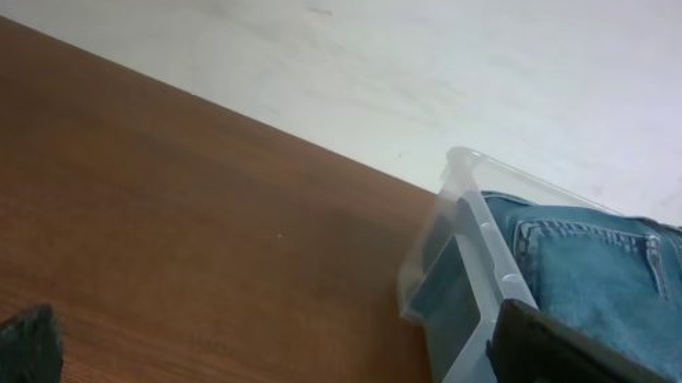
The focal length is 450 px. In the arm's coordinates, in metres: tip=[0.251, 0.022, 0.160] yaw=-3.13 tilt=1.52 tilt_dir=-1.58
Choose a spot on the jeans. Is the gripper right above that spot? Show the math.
Jeans: pixel (620, 274)
Where the gripper would land: below the image
Offset right in the image ≈ 0.271 m
Offset up in the image ≈ 0.169 m
Image right, in the arm's axes = (cos(yaw), sin(yaw)) = (cos(-3.13), sin(-3.13)) = (-1.000, -0.012)
Image up, in the arm's axes = (-sin(yaw), cos(yaw)) = (0.012, -1.000)
Move = offset right * image right + offset up * image up = 0.271 * (-1.000, -0.012) + 0.169 * (0.012, -1.000) = (-0.269, -0.172) m
Target = tip + move = (0.251, 0.022) + (-0.269, -0.172) = (-0.018, -0.150) m
Distance to move = sqrt((-0.269)^2 + (-0.172)^2) = 0.319 m
Lined up (within 0.02 m)? 0.319 >= 0.02, so no
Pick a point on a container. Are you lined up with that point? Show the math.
Container: pixel (477, 278)
Where the gripper would land: below the image
Offset right in the image ≈ 0.168 m
Offset up in the image ≈ 0.157 m
Image right, in the arm's axes = (cos(yaw), sin(yaw)) = (cos(-3.13), sin(-3.13)) = (-1.000, -0.012)
Image up, in the arm's axes = (-sin(yaw), cos(yaw)) = (0.012, -1.000)
Move = offset right * image right + offset up * image up = 0.168 * (-1.000, -0.012) + 0.157 * (0.012, -1.000) = (-0.166, -0.159) m
Target = tip + move = (0.251, 0.022) + (-0.166, -0.159) = (0.085, -0.137) m
Distance to move = sqrt((-0.166)^2 + (-0.159)^2) = 0.230 m
Lined up (within 0.02 m)? 0.230 >= 0.02, so no
